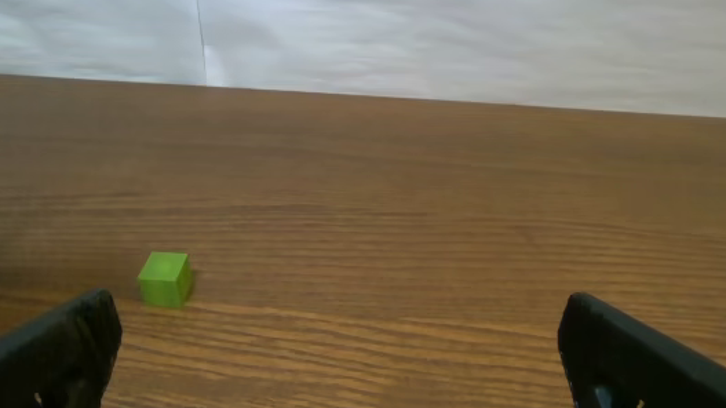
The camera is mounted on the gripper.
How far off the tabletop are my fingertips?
I'd estimate 17.1cm.
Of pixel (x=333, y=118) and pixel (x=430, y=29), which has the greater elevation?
It's pixel (x=430, y=29).
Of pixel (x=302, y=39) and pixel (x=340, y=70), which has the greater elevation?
It's pixel (x=302, y=39).
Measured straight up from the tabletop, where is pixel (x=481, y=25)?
It's 10.7cm up.
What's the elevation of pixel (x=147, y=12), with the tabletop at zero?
Its height is 10.2cm.
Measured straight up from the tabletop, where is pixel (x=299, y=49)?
It's 6.1cm up.
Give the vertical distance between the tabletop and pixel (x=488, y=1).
It's 13.7cm up.
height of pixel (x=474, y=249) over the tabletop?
Its height is 0.0cm.
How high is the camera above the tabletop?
The camera is at 25.0cm.
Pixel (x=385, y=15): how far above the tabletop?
Its height is 11.3cm.
